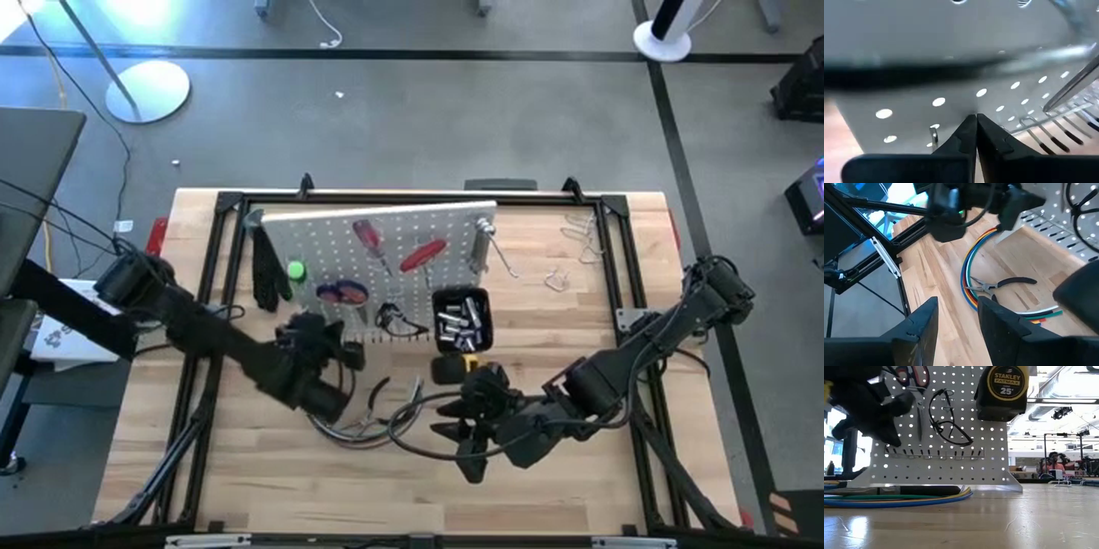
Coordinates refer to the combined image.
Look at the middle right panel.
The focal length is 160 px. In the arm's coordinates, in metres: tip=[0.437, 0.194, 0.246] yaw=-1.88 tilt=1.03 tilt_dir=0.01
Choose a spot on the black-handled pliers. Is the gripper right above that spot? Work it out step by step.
Black-handled pliers: pixel (1013, 280)
Where the gripper would land: (1013, 354)
Offset right in the picture ≈ 0.034 m
Offset up in the picture ≈ 0.146 m
Picture right, in the arm's axes = (cos(yaw), sin(yaw)) = (cos(-1.88), sin(-1.88)) = (-0.304, -0.953)
Picture up, in the arm's axes = (-sin(yaw), cos(yaw)) = (0.953, -0.304)
Move = offset right × picture right + offset up × picture up = 0.034 × (-0.304, -0.953) + 0.146 × (0.953, -0.304) = (0.129, -0.077) m
New position = tip + move = (0.437, 0.194) + (0.129, -0.077) = (0.566, 0.117) m
Distance to move = √(0.129² + (-0.077)²) = 0.150 m
Lined up (within 0.02 m)? 0.150 ≥ 0.02, so no
